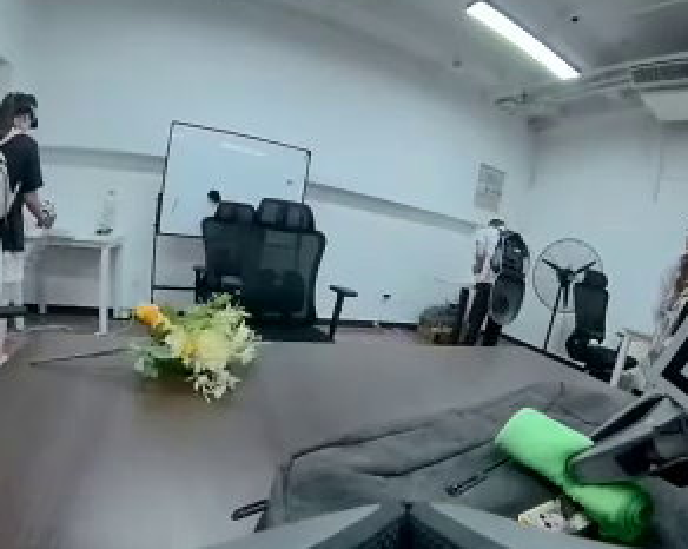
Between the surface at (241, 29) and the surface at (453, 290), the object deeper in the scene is the surface at (453, 290).
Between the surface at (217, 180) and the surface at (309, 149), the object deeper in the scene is the surface at (309, 149).
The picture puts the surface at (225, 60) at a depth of 3.03 m.
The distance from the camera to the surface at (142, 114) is 2.88 m.
